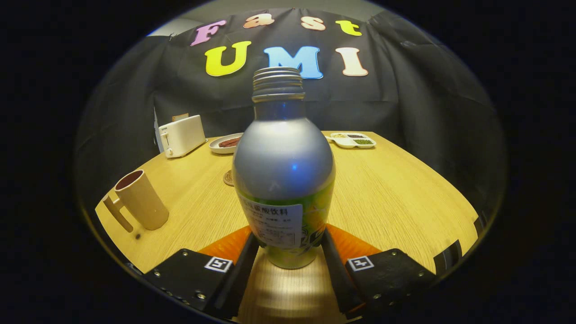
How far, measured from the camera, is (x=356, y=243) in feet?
0.31

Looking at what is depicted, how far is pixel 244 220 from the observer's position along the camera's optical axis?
0.667ft

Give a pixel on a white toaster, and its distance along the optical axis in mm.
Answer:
(181, 135), 449 mm

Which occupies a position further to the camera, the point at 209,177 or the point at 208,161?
the point at 208,161

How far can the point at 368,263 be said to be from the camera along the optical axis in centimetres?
6.1

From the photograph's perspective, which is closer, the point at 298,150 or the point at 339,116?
the point at 298,150

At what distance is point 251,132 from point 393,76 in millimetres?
889

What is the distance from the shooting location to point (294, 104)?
0.07m

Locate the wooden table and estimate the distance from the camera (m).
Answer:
(405,198), 0.204 m

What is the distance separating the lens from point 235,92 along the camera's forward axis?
0.67 m

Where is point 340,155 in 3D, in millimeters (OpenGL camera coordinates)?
(134, 38, -385)

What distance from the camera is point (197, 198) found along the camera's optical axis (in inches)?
9.97

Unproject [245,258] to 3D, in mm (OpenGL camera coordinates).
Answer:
(-33, -75, -83)

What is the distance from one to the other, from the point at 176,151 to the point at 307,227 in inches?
23.91

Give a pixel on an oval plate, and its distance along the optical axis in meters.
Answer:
(221, 150), 0.443 meters

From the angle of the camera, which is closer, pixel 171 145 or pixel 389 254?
pixel 389 254

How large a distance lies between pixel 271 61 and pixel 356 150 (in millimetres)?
695

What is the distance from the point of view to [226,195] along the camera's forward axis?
262 mm

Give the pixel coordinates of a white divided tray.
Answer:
[353,140]

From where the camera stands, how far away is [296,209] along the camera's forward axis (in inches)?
3.03

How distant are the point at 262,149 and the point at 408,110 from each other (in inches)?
30.56

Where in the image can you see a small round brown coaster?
[228,178]

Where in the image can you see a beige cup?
(140,200)
